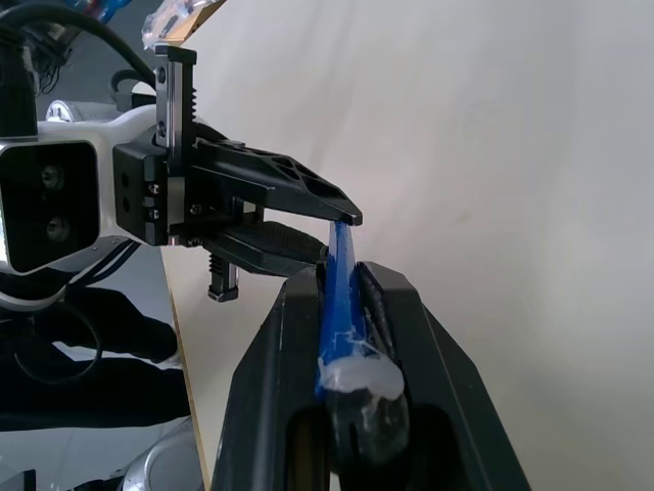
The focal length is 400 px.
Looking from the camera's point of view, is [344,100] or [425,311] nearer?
[425,311]

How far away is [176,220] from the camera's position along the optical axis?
0.517 ft

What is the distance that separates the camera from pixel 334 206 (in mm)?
127

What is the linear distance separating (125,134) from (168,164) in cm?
3.0

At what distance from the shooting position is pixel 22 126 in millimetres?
140

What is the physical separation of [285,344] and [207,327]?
26.2 cm

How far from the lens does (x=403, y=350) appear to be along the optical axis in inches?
2.52

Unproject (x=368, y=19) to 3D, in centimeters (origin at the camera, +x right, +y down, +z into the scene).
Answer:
(3.8, -18.7, 33.3)

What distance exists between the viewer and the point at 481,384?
0.06 meters

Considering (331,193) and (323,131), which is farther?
(323,131)

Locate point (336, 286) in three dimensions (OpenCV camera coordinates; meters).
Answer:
(0.003, 0.008, 0.077)

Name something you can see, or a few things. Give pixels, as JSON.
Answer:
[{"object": "blue cutter", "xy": [336, 257]}]

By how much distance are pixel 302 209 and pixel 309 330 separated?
7.1 cm

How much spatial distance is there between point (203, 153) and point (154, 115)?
0.04 meters

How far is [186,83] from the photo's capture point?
0.482 feet

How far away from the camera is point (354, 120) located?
30.1 cm

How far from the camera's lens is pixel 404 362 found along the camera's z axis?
0.06m

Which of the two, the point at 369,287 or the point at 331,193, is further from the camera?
the point at 331,193
